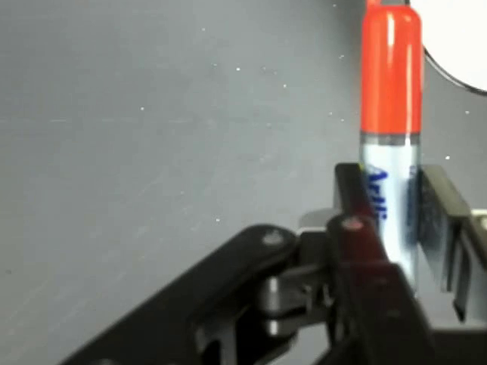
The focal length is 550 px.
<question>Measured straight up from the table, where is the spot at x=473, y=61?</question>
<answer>3.6 in</answer>
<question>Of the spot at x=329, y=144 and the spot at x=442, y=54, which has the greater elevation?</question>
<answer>the spot at x=442, y=54</answer>
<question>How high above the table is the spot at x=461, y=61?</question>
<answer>3.6 in</answer>
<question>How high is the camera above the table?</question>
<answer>12.6 in</answer>
